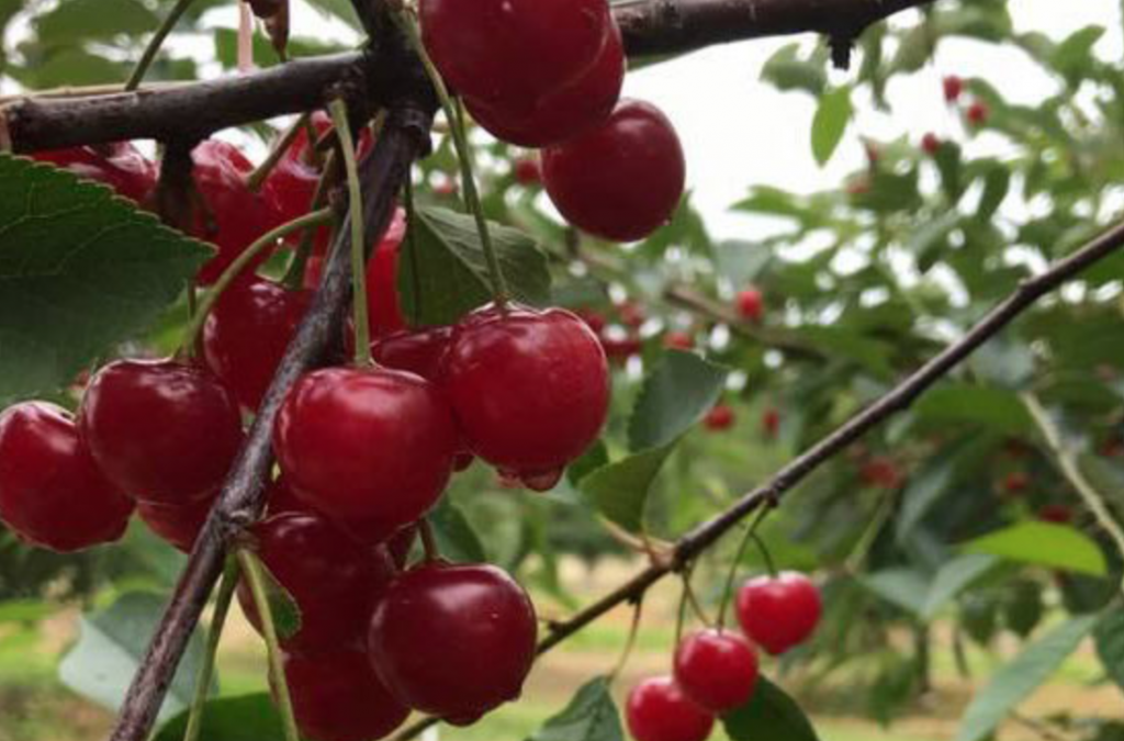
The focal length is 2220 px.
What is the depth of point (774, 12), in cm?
29.4
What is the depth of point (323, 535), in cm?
27.0
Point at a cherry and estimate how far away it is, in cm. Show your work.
Pixel: (366, 445)
Opposite edges: (278, 419), (451, 469)
Size in the image = sqrt((451 - 278)^2 + (469 - 419)^2) = 180 px
True size ≈ 2.1 cm
Distance from the camera = focal length * true size / size in the image = 2220 * 2.1 / 180 = 25.9 cm
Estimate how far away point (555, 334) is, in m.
0.272
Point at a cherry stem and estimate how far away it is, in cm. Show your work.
Pixel: (461, 158)
Opposite edges: (403, 12), (506, 303)
Size in the image = sqrt((506 - 403)^2 + (303 - 12)^2) = 309 px
True size ≈ 3.8 cm
Distance from the camera = focal length * true size / size in the image = 2220 * 3.8 / 309 = 27.3 cm
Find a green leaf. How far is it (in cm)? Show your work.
Pixel: (125, 653)
Opposite edges: (72, 648), (217, 683)
Size in the image = sqrt((217 - 72)^2 + (683 - 648)^2) = 149 px
True size ≈ 2.7 cm
Distance from the camera = focal length * true size / size in the image = 2220 * 2.7 / 149 = 40.2 cm
